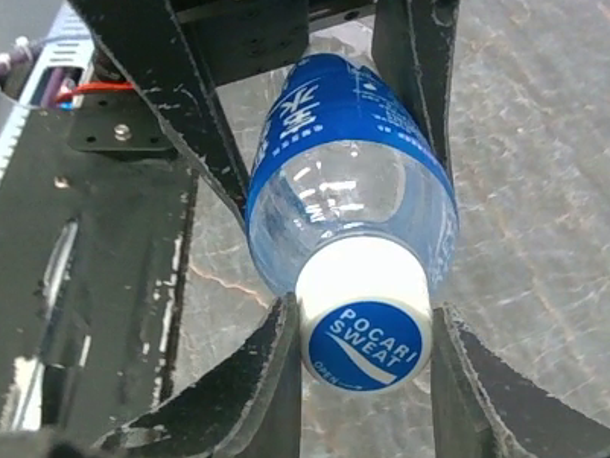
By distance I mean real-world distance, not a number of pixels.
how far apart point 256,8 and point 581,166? 32.2 centimeters.
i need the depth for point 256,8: 20.6 centimeters.
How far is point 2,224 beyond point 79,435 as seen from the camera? 8.8 centimeters.
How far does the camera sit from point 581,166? 44.8 centimeters.
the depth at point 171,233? 39.8 centimeters.
